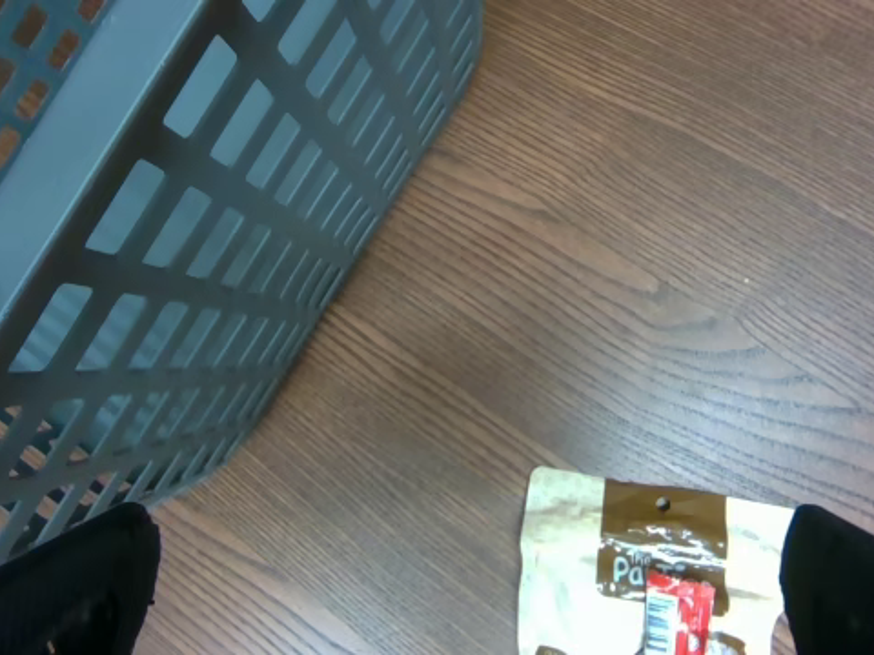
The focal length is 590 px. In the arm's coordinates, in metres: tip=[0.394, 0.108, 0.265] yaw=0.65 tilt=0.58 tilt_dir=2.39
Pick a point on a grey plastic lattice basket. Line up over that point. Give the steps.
Grey plastic lattice basket: pixel (152, 153)
Where the gripper would land: (510, 432)
Offset right in the image ≈ -0.079 m
Offset up in the image ≈ 0.081 m
Image right, in the arm's axes = (cos(yaw), sin(yaw)) = (cos(0.65), sin(0.65)) = (0.796, 0.605)
Image up, in the arm's axes = (-sin(yaw), cos(yaw)) = (-0.605, 0.796)
Move = offset right × image right + offset up × image up = -0.079 × (0.796, 0.605) + 0.081 × (-0.605, 0.796) = (-0.112, 0.017) m
Goal = tip + move = (0.394, 0.108) + (-0.112, 0.017) = (0.282, 0.125) m
Length of the move = √((-0.112)² + 0.017²) = 0.113 m
Lined up already (within 0.02 m)? 0.113 ≥ 0.02, so no
